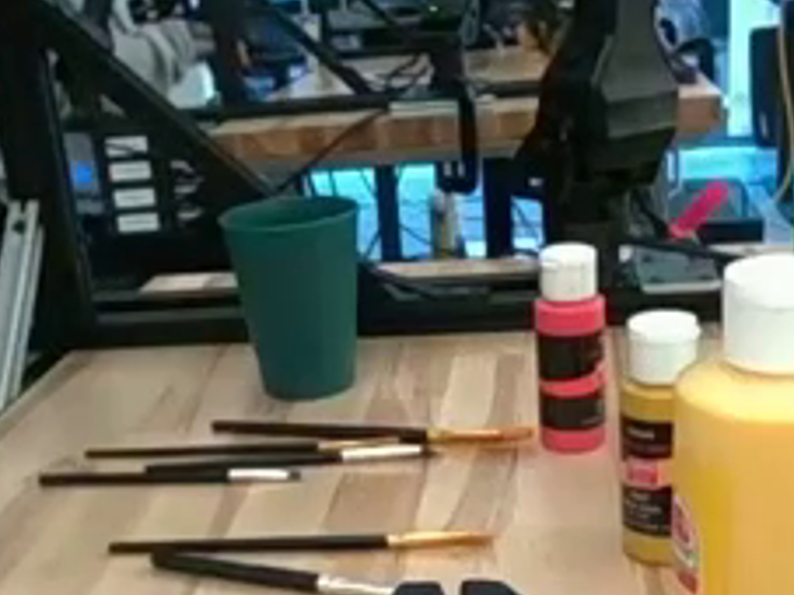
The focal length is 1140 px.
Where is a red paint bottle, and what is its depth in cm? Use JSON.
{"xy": [568, 309], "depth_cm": 54.6}
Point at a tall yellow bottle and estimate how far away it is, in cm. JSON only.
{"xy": [778, 404], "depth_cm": 25.9}
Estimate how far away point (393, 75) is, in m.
2.00
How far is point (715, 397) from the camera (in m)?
0.27
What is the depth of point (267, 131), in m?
1.77
